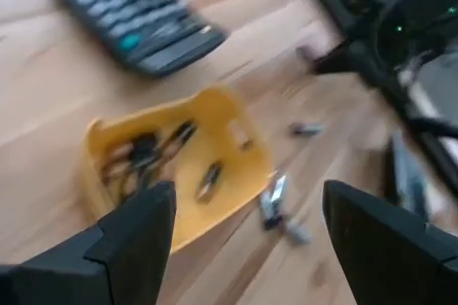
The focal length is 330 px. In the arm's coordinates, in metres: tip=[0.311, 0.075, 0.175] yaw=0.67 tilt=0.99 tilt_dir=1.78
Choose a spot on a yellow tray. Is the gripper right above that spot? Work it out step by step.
Yellow tray: at (226, 141)
Where the gripper would land: (96, 266)
Error right in the picture ≈ 0.098 m
Error up in the picture ≈ 0.121 m
Picture right, in the arm's axes = (cos(yaw), sin(yaw)) = (cos(0.67), sin(0.67)) = (0.784, 0.621)
Picture up, in the arm's axes = (-sin(yaw), cos(yaw)) = (-0.621, 0.784)
Move = error right · picture right + error up · picture up = 0.098 · (0.784, 0.621) + 0.121 · (-0.621, 0.784) = (0.002, 0.156) m
Target = tip + move = (0.311, 0.075) + (0.002, 0.156) = (0.313, 0.231) m
Distance to move = √(0.002² + 0.156²) = 0.156 m
Lined up (within 0.02 m)? 0.156 ≥ 0.02, so no
